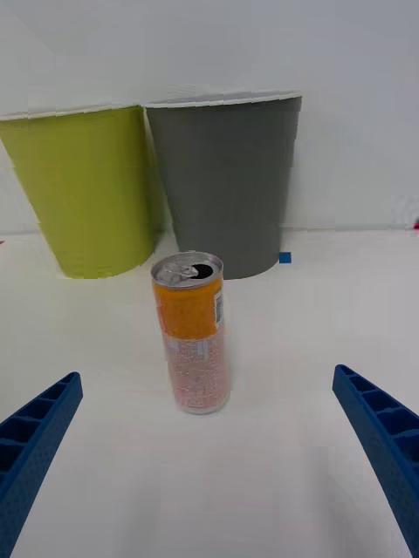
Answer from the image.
The z-distance from the camera to point <395, 367> is 12.8 in.
From where the picture was taken, point <223, 94> is about 20.6 in away.
Relative to the camera, point <73, 232> sits at a depth of 18.7 in.
Of point <177, 423> and point <218, 55>, the camera is closer to point <177, 423>.
In this image, the depth of point <89, 191> is roughly 17.6 in.
